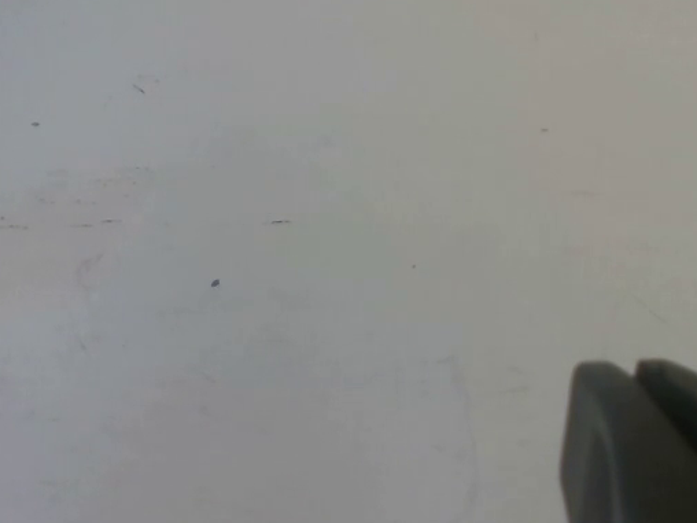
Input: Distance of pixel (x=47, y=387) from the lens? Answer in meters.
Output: 0.304 metres
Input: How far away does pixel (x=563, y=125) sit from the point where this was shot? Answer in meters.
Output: 0.413 metres
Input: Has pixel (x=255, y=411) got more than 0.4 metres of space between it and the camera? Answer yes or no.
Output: no
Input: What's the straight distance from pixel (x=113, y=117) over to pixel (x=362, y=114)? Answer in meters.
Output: 0.134 metres
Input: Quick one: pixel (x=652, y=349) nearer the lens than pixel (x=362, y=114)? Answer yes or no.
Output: yes
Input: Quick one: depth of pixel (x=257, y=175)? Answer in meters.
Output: 0.399 metres
